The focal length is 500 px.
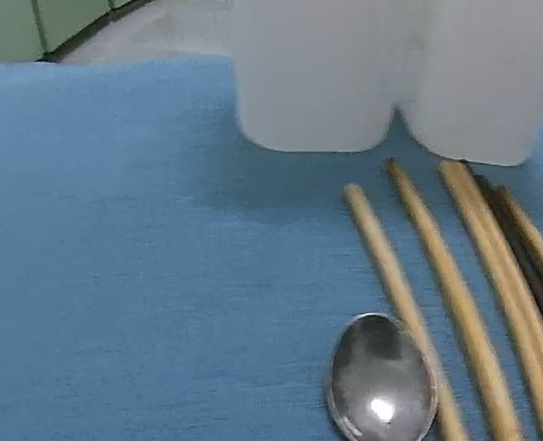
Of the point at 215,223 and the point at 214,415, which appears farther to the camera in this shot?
the point at 215,223

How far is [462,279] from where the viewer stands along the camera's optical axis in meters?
0.163

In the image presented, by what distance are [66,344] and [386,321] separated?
0.094 m

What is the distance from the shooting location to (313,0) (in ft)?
0.486

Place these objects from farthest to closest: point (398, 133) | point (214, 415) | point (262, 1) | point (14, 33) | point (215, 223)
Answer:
point (14, 33)
point (398, 133)
point (215, 223)
point (262, 1)
point (214, 415)

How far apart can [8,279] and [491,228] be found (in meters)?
0.177

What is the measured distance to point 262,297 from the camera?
15.2 cm

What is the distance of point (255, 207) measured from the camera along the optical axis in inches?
7.23

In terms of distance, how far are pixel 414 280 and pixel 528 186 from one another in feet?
0.315

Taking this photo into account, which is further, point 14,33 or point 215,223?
point 14,33

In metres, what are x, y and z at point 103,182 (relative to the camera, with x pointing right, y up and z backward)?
(-0.068, 0.017, -0.194)

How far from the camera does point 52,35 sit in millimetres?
1519

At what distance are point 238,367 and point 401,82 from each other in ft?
0.403

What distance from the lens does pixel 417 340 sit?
0.449 ft

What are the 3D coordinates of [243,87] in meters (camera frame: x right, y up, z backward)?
(-0.010, 0.052, -0.188)

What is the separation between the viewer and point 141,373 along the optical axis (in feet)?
0.424

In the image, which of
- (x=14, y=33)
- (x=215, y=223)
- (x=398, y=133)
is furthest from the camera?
(x=14, y=33)

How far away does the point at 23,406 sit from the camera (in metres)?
0.118

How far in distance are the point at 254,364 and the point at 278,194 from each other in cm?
7.6

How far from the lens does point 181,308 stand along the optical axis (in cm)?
14.7

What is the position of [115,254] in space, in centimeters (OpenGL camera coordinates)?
(-5.3, -1.1, -16.3)

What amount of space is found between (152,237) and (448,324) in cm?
10.4
